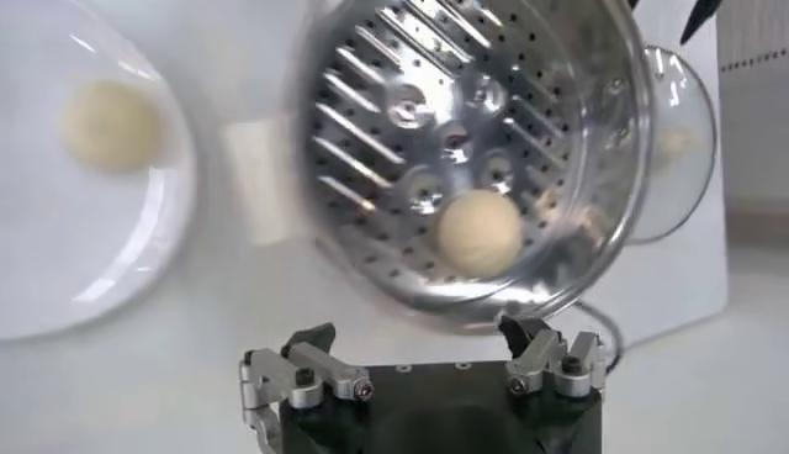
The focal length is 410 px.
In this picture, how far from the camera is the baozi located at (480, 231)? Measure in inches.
The camera is 13.1 in from the baozi located at (480, 231).
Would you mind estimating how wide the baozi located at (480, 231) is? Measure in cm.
Something like 8.0 cm.
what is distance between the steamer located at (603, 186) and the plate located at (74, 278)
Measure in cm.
Looks like 52.0 cm.
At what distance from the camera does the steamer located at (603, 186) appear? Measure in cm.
Maybe 37.6 cm.
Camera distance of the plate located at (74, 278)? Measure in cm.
Its depth is about 39.9 cm.
